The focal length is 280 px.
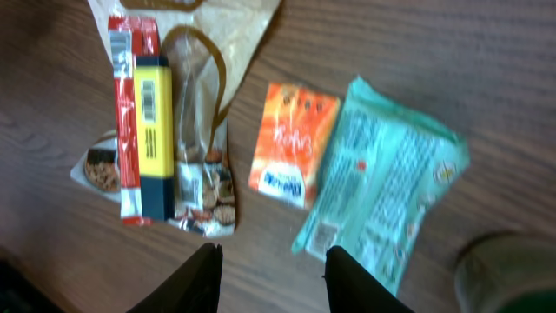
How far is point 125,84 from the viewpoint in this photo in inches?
7.96

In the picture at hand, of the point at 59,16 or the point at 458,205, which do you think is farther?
the point at 59,16

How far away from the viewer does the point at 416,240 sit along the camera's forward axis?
0.612 feet

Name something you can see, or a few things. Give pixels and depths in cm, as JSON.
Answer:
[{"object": "green can", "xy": [504, 278], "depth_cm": 13.4}, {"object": "yellow box", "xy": [152, 130], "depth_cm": 19.4}, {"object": "orange packet", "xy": [291, 143], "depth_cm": 18.5}, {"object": "teal packet", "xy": [382, 191], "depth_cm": 16.8}]

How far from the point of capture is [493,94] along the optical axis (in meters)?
0.16

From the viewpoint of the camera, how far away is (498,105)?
161 millimetres

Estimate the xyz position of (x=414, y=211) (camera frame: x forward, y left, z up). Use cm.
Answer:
(16.0, -8.0, -3.2)

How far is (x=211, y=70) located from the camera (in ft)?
0.67

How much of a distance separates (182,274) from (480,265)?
16.5 cm

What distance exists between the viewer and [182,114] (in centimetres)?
20.0

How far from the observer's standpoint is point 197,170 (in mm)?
212

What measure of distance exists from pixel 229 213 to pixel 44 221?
28.5 centimetres

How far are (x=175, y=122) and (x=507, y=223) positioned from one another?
22.2 centimetres

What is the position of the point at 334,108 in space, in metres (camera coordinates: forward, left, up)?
(0.171, -0.036, 0.029)

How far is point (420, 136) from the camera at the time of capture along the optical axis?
15.0 cm

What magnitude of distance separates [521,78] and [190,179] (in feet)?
0.71

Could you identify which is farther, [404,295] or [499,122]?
[404,295]
